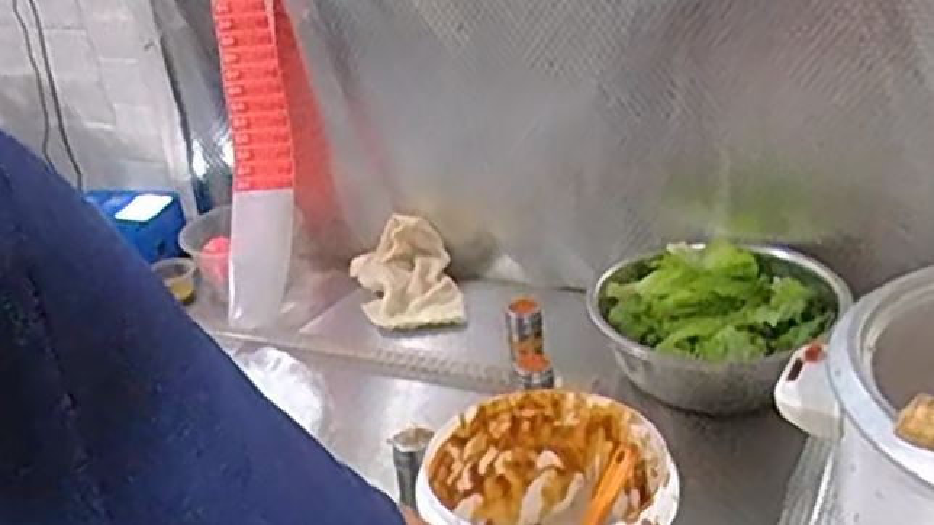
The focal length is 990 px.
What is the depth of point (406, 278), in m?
1.280
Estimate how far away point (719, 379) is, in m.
1.040
